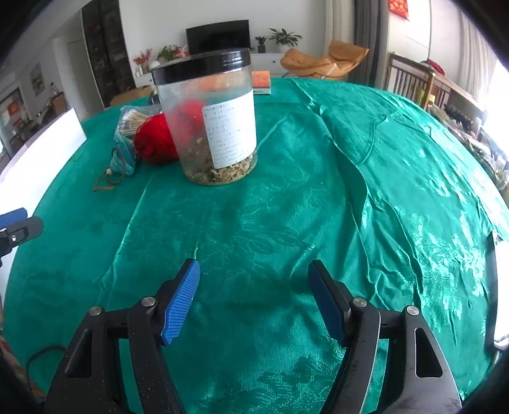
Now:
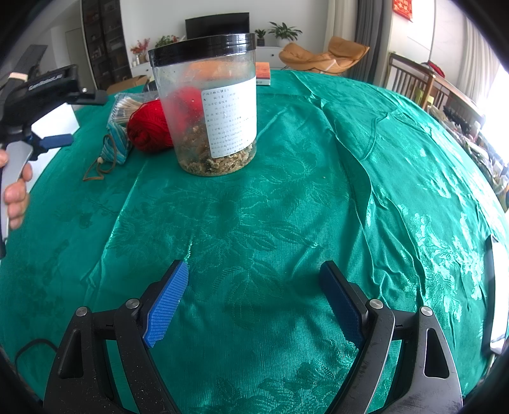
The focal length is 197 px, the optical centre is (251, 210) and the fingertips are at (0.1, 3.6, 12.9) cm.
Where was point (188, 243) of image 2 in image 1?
[194, 247]
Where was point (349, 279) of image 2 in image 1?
[343, 278]
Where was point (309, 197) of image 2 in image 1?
[306, 202]
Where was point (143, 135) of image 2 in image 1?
[150, 148]
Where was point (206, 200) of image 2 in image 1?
[210, 207]
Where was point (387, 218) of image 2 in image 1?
[383, 219]
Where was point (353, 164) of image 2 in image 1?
[350, 168]
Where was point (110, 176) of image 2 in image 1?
[120, 187]
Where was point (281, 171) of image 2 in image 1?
[280, 179]
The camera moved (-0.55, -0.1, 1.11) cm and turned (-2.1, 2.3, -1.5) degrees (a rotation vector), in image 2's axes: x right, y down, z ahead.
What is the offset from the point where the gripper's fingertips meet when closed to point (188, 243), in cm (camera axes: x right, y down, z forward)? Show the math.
Same point in image 1: (194, 247)
Lens distortion: small
Corrected for the turn = (194, 247) rotated by (2.1, -2.3, 1.5) degrees = (185, 238)
Shift in y = 238 − 243 = -5 px, too small to triangulate
Depth ≈ 13.2 cm
Right of the camera ≈ -4.4 cm
Down from the camera ≈ 2.3 cm
Offset = (right, down, depth) − fingertips = (-4.4, 2.3, 13.2) − (0.1, 3.6, 12.9) = (-4.5, -1.3, 0.3) cm
Would closing now pinch that exact spot? maybe
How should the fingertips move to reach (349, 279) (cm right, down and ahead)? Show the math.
Same point in image 1: (343, 278)
Lens distortion: too large to triangulate
Depth ≈ 11.2 cm
Right of the camera ≈ 6.4 cm
Down from the camera ≈ 4.5 cm
Offset = (right, down, depth) − fingertips = (6.4, 4.5, 11.2) − (0.1, 3.6, 12.9) = (6.3, 0.9, -1.7) cm
Would closing now pinch that exact spot? no
